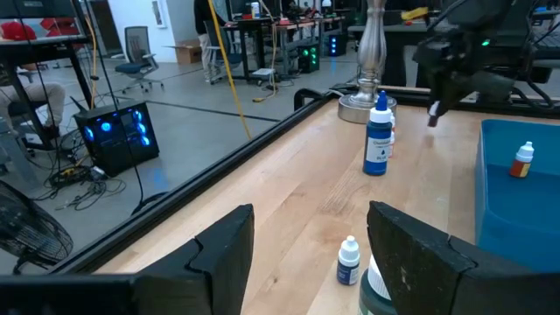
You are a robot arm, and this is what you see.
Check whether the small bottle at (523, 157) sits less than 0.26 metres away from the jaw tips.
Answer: no
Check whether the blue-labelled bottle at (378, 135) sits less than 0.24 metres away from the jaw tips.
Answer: no
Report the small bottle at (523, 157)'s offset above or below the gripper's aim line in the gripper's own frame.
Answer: down 0.067 metres
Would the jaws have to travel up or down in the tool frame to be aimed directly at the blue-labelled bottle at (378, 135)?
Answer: down
